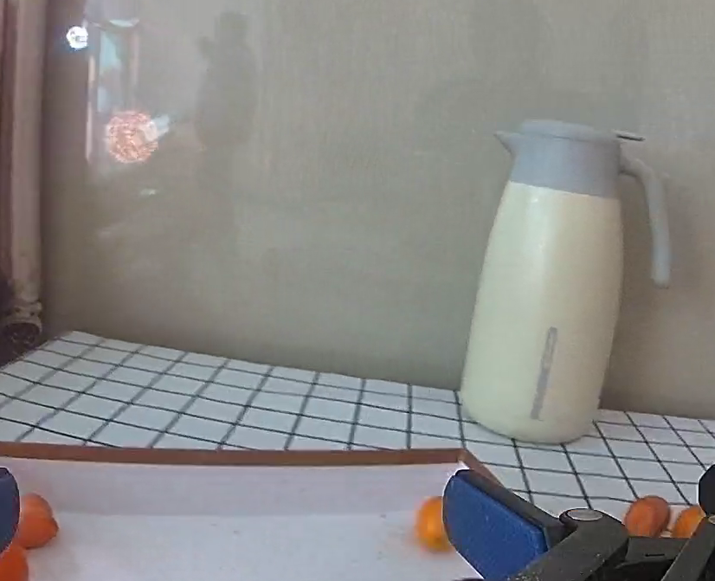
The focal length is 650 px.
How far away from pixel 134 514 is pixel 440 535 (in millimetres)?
181

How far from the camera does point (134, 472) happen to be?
34.6 cm

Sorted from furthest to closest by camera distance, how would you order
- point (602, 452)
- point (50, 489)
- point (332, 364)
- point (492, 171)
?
point (332, 364) → point (492, 171) → point (602, 452) → point (50, 489)

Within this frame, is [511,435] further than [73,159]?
No

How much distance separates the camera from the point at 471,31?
0.622 meters

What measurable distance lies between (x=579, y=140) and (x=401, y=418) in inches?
11.15

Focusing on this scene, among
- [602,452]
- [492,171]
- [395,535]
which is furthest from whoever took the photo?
[492,171]

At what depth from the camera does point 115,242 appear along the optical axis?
694mm

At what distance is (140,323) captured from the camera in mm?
708

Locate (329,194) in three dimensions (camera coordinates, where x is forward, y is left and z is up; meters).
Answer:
(0.665, 0.028, 0.099)

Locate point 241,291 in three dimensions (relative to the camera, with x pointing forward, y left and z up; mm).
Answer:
(691, 125, -1)

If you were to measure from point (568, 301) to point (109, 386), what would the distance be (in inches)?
15.99

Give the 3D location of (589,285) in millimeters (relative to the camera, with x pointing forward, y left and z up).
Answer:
(522, -197, 6)

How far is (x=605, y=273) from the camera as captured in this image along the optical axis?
1.731 feet

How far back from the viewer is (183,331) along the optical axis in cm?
70.5

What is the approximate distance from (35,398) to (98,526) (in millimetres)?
211

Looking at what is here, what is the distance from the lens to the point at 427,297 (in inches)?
26.53

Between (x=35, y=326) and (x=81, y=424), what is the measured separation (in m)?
0.283

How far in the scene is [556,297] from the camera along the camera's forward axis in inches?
20.49

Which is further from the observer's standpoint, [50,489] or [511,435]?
[511,435]

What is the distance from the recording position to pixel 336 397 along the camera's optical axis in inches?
23.57

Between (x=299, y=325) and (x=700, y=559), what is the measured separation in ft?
2.042

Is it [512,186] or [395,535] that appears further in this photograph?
[512,186]
